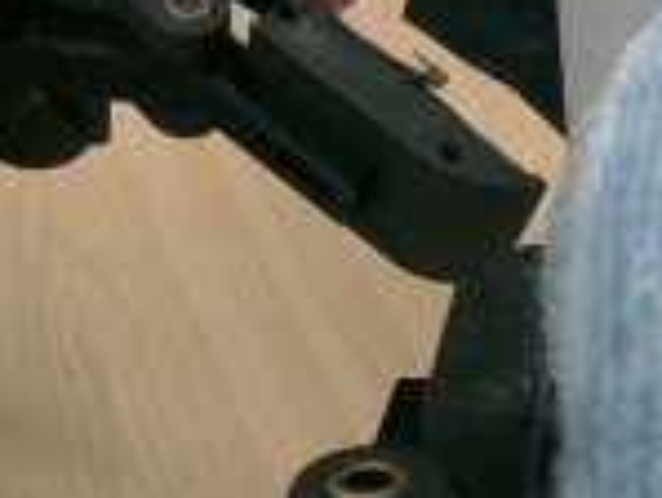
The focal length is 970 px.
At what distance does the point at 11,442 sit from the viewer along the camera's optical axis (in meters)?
0.336

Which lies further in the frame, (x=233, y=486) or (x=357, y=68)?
(x=233, y=486)

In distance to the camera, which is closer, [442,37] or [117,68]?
[117,68]

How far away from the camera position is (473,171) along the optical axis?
0.381ft

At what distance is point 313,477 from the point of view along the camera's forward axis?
72 millimetres

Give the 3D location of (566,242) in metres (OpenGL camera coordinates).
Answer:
(0.021, 0.001, -0.084)

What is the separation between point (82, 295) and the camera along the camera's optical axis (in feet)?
1.227

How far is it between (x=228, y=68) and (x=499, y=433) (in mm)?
74

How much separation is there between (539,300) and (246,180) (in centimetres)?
32.0

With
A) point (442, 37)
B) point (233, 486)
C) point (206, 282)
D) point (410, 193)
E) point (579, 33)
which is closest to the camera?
point (579, 33)

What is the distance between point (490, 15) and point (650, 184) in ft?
0.256

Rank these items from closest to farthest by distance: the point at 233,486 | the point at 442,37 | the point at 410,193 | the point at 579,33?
the point at 579,33
the point at 410,193
the point at 442,37
the point at 233,486

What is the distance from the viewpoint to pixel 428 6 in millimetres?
160

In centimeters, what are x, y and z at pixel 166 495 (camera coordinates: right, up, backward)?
(-4.7, -7.4, -30.9)

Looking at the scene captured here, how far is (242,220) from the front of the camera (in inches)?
15.20

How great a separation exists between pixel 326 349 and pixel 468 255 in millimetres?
214

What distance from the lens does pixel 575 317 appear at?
0.080 meters

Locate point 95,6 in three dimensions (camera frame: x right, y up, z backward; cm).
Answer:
(-2.8, 3.0, -13.3)

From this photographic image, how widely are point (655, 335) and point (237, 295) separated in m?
0.291

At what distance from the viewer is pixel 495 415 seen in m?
0.071

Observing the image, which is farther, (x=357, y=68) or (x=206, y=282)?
(x=206, y=282)

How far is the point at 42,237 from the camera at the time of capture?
0.399 meters
